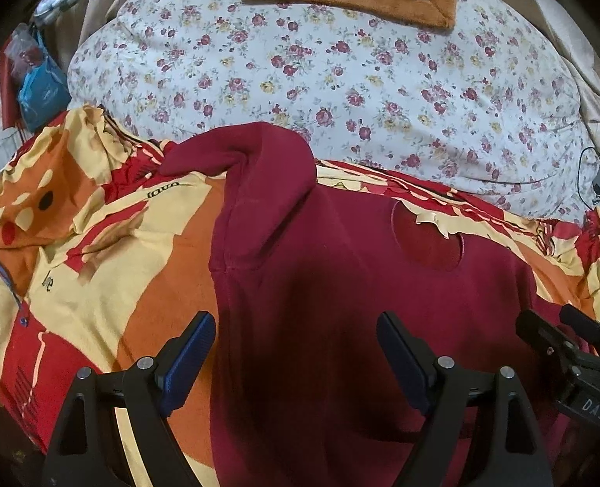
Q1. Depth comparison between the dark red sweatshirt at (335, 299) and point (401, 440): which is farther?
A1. dark red sweatshirt at (335, 299)

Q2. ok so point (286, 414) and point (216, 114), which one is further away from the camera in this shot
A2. point (216, 114)

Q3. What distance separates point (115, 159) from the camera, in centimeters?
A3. 31.7

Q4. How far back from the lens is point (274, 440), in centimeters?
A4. 10.6

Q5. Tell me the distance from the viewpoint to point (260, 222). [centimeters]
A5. 18.1

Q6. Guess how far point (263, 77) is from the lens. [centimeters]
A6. 32.4

